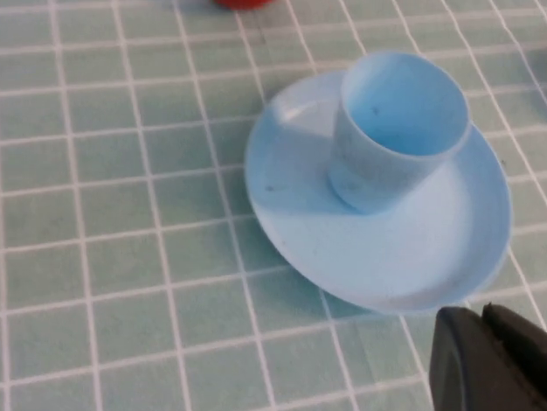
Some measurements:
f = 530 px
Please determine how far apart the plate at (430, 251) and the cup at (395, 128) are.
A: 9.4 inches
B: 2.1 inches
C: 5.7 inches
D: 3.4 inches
D
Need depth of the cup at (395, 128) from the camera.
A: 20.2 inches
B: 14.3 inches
B
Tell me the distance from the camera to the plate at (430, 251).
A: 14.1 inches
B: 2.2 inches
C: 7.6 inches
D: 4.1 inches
A
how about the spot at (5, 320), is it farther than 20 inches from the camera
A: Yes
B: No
B
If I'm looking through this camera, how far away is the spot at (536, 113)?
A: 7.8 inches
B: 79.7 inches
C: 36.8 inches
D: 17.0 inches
D
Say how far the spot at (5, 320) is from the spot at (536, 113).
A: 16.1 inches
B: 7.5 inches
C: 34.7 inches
A
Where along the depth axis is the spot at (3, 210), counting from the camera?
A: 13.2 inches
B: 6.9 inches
A
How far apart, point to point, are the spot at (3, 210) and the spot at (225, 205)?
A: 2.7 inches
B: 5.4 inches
B
